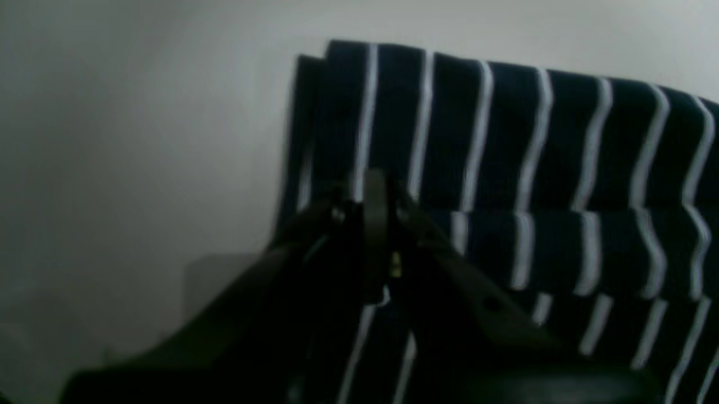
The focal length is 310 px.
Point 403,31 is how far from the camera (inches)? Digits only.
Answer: 6.5
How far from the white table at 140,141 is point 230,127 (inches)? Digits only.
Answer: 1.9
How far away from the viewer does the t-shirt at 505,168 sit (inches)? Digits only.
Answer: 6.4
